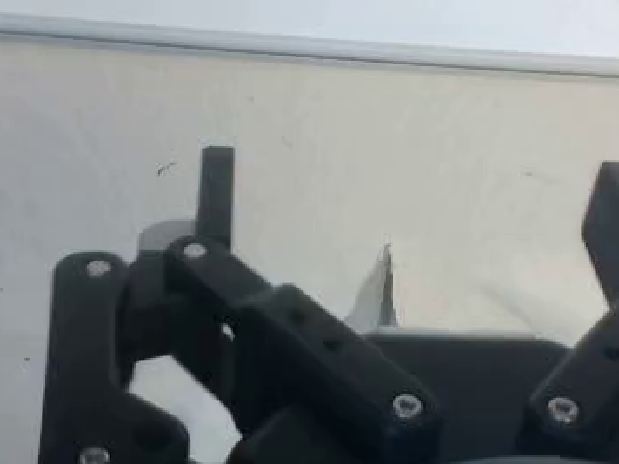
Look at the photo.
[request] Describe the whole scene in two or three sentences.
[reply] A black jointed gripper with silver screws reaches over a pale, mostly bare surface with a few small dark marks. A thin, pointed dark shape shows between its fingers. A light strip runs along the far edge of the surface.
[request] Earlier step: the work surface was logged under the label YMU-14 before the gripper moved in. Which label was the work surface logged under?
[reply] YMU-14
[request] dist the point seen at x=247, y=112 to pixel x=392, y=113 (cm)?
[reply] Approx. 8.4cm.
[request] What distance is there between pixel x=2, y=266 and pixel x=91, y=125 (cm)?
[reply] Approx. 14.0cm.
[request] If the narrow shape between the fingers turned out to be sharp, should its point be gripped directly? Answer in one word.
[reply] No
[request] Of the point seen at x=247, y=112 and pixel x=397, y=311, which is a longer way from the camera?
[reply] Pixel x=397, y=311.
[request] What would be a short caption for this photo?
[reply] Black gripper over a pale surface
